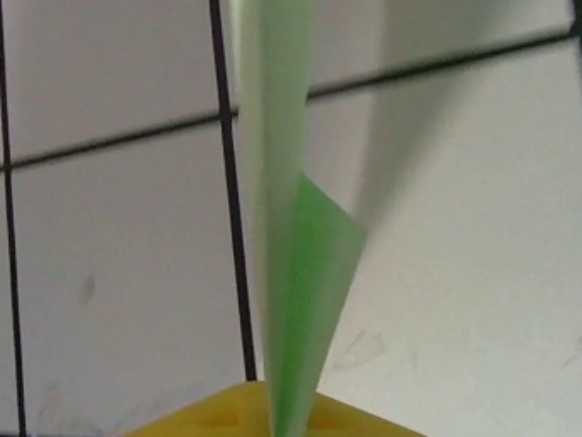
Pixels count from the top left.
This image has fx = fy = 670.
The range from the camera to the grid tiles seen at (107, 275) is 22.3 cm.
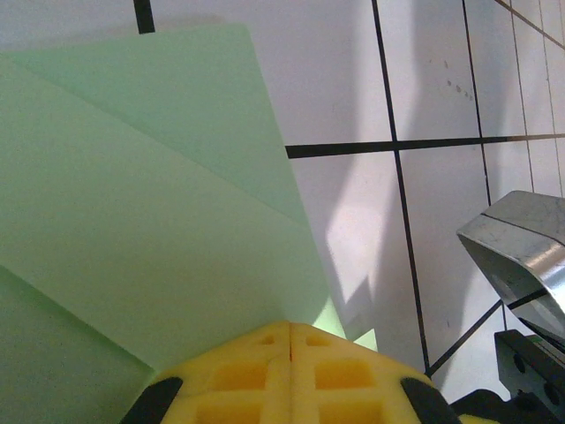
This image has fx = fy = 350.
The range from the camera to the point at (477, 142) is 20.6 cm.
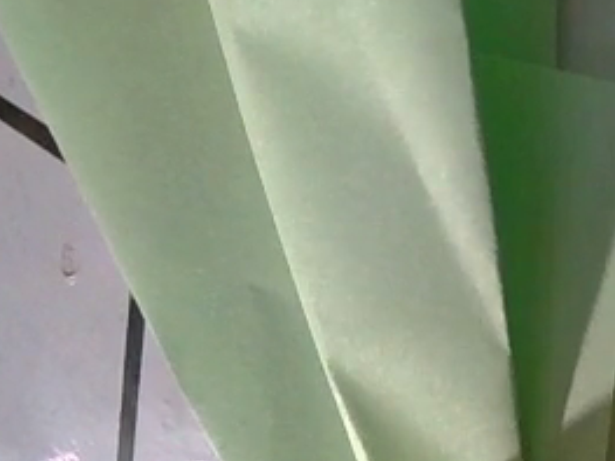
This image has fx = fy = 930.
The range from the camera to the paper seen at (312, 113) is 9.5 cm.
